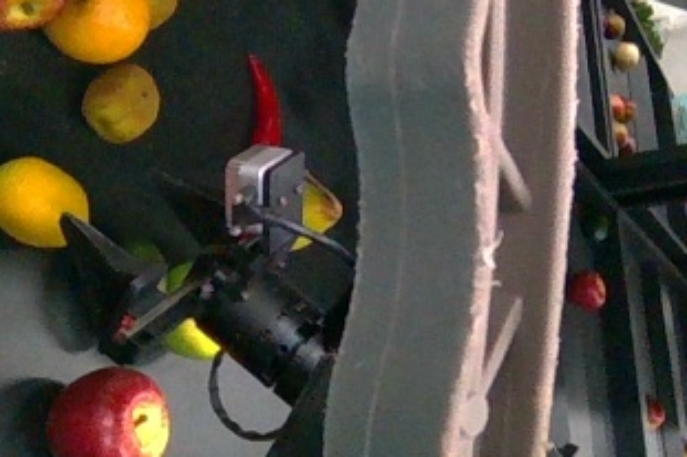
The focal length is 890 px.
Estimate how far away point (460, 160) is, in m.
0.064
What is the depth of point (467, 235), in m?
0.064
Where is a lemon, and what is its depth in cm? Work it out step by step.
Location: (36, 199)
Edge pixels: (0, 165), (65, 231)
Size in pixels = √((65 − 0)² + (231 − 165)²) = 93 px
Actual size ≈ 6.1 cm
Depth = focal length × actual size ÷ size in pixels = 890 × 6.1 ÷ 93 = 58.4 cm
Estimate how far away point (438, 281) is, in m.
0.065
